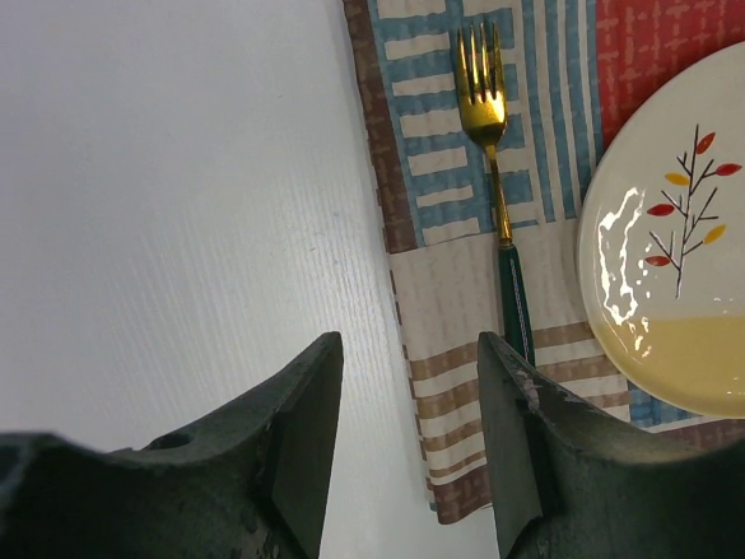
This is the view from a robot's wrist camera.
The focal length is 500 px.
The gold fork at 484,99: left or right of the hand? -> Right
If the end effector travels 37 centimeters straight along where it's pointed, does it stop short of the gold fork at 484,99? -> No
